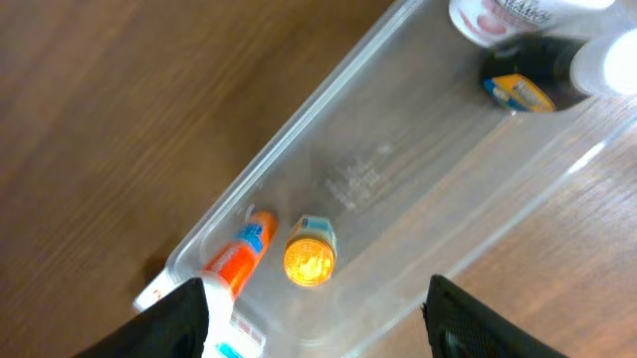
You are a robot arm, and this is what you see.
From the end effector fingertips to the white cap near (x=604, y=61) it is 176 millimetres.
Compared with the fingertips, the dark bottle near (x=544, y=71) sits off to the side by 136 millimetres to the right.
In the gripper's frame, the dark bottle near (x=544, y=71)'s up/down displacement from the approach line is 46 millimetres up.
